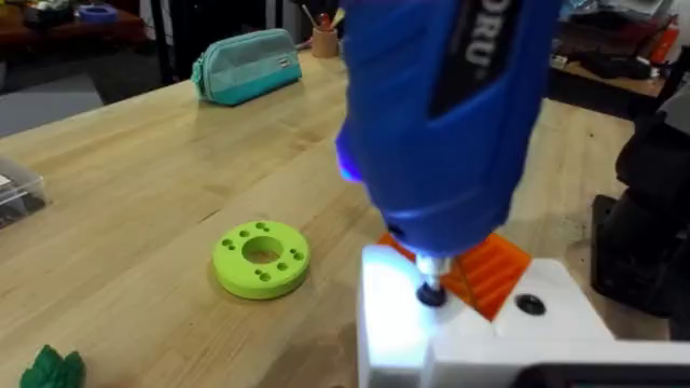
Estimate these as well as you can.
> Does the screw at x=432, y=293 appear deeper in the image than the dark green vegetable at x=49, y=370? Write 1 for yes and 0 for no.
0
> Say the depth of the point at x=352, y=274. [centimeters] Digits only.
37.4
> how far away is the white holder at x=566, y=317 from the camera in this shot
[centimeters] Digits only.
8.6
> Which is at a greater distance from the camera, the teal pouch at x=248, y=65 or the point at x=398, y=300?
teal pouch at x=248, y=65
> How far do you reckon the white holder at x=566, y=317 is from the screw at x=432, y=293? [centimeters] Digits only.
2.9
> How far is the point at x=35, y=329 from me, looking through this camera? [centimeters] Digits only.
29.6
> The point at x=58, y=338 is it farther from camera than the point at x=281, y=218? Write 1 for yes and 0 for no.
0
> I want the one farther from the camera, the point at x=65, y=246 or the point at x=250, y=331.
point at x=65, y=246
